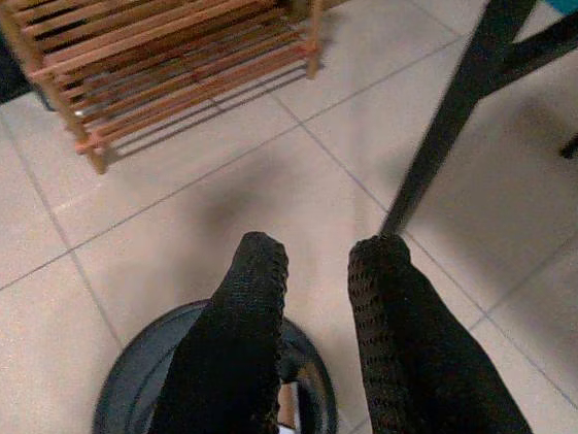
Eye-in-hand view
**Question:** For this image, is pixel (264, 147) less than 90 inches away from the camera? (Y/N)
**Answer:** Y

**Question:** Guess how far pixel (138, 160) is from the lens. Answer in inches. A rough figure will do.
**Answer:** around 36 inches

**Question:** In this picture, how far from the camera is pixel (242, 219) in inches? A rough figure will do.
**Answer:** around 33 inches

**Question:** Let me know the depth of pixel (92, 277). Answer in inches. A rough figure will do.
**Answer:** around 31 inches

